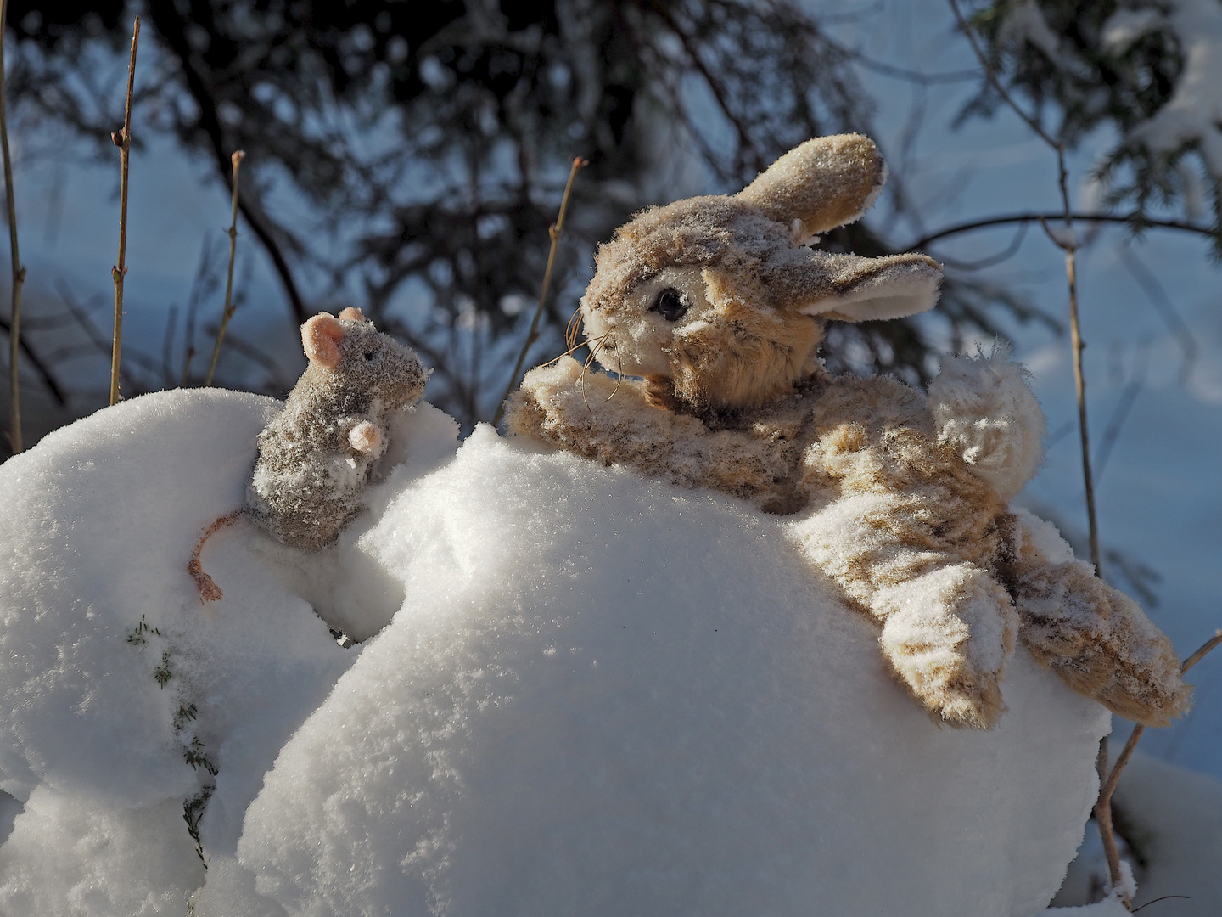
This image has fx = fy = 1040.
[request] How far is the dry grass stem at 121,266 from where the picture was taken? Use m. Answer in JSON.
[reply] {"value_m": 0.405}
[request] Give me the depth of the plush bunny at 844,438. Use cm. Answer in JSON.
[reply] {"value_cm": 34.2}
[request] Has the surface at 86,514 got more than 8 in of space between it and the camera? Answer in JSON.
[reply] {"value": true}
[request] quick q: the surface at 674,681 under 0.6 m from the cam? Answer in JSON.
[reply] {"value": true}
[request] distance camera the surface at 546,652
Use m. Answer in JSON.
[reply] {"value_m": 0.302}
